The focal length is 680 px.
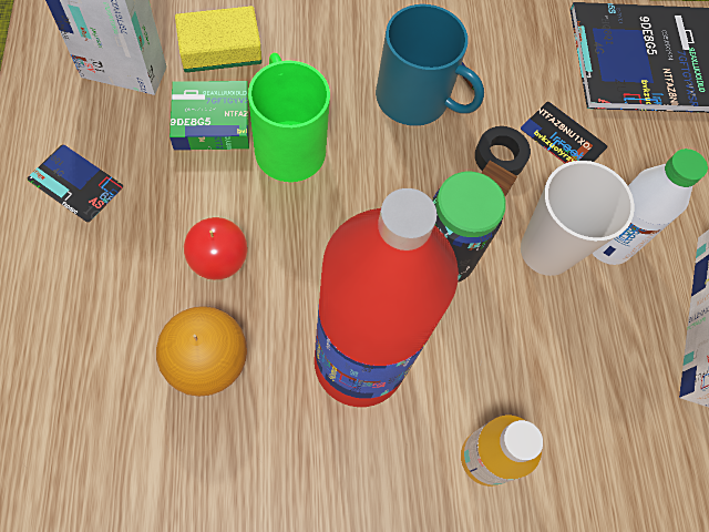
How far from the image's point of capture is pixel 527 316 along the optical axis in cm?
68.2

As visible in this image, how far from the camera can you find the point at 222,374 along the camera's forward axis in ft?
1.90

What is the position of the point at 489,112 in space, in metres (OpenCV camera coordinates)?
(0.153, -0.174, 0.774)

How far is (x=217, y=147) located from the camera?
72.5 centimetres

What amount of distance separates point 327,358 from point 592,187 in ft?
1.01

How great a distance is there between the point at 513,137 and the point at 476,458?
1.154 ft

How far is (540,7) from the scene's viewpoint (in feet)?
2.76

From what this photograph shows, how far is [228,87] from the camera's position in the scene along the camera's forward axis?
0.73 metres

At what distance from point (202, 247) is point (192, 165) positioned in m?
0.13

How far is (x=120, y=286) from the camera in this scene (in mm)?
661

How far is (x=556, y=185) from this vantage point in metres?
0.65

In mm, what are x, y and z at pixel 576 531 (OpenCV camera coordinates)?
(197, 235, 606)

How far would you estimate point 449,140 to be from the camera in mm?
756

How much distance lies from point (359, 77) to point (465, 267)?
27.5 centimetres

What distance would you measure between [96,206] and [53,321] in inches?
4.97

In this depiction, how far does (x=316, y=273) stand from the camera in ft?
2.24

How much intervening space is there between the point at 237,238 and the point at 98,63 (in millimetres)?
263

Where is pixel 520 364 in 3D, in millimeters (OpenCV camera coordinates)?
(161, 95, 662)
